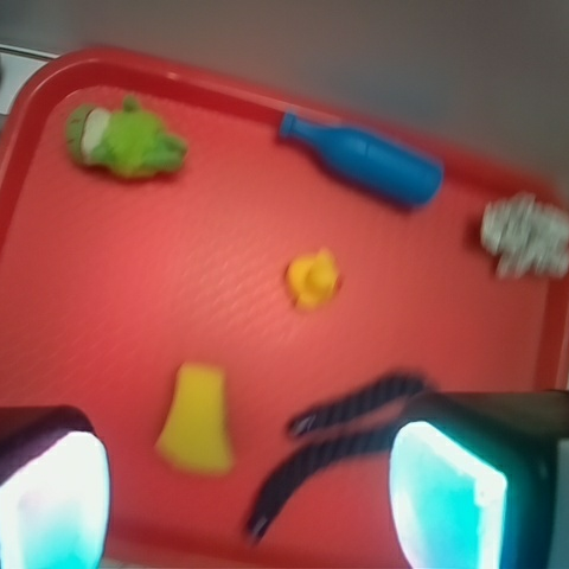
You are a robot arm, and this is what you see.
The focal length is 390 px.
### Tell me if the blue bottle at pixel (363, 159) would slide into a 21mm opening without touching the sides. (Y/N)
N

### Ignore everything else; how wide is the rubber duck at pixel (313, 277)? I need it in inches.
1.3in

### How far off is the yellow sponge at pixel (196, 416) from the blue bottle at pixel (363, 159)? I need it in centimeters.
19.2cm

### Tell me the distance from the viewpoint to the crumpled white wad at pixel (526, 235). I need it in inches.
10.0in

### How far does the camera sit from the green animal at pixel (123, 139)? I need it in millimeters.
231mm

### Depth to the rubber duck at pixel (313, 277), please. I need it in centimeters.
24.4cm

